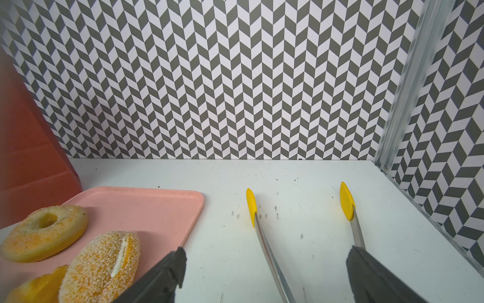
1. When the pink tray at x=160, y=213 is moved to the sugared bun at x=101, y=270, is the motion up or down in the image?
down
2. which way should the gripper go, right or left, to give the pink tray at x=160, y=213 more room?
right
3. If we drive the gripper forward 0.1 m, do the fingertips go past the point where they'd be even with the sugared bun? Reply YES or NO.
YES
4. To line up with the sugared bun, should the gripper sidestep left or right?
left
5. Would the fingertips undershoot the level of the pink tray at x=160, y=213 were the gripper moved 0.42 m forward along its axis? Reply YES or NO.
NO
